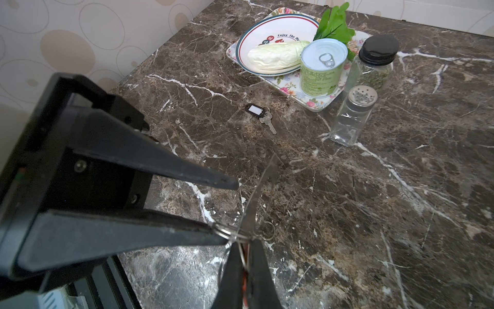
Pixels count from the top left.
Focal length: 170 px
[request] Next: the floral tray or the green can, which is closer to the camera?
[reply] I'd say the green can.
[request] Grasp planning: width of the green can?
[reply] Approximately 7.0 cm.
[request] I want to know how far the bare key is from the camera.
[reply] Close to 34.6 cm.
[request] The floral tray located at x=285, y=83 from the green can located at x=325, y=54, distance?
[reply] It's about 9.2 cm.
